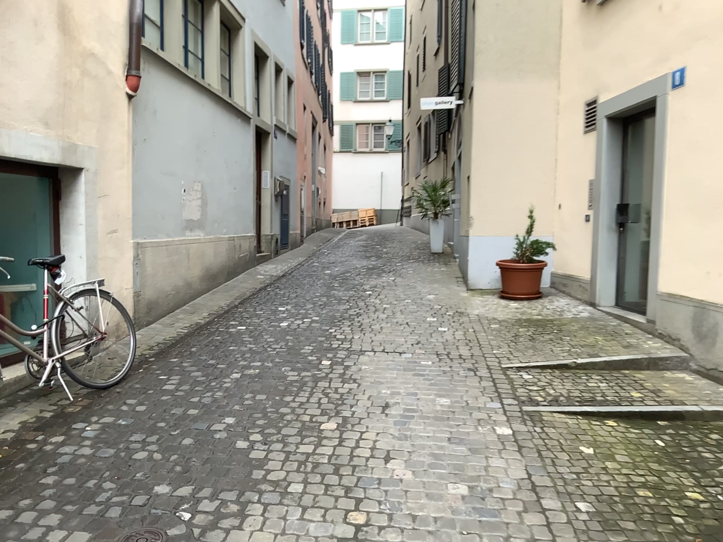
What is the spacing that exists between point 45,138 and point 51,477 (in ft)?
7.81

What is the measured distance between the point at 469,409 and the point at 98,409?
7.58ft

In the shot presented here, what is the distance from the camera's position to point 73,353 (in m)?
3.97

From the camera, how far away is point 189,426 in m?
3.49

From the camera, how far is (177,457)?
310 centimetres

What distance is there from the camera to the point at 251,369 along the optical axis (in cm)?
457

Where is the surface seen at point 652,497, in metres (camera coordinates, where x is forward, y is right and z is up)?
(2.82, 1.39, -1.06)

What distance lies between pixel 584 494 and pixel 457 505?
0.63 m

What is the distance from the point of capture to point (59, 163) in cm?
429

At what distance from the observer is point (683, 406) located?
3.89 metres

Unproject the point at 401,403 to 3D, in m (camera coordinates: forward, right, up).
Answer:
(3.86, 0.29, -0.85)

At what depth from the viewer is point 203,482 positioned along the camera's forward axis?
9.34 feet

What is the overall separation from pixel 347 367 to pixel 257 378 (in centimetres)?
70

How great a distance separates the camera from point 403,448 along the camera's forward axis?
3211 millimetres

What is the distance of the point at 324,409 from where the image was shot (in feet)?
12.3

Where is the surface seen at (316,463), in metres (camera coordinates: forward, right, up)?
(3.04, -0.20, -0.97)

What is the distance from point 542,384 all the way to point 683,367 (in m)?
1.34
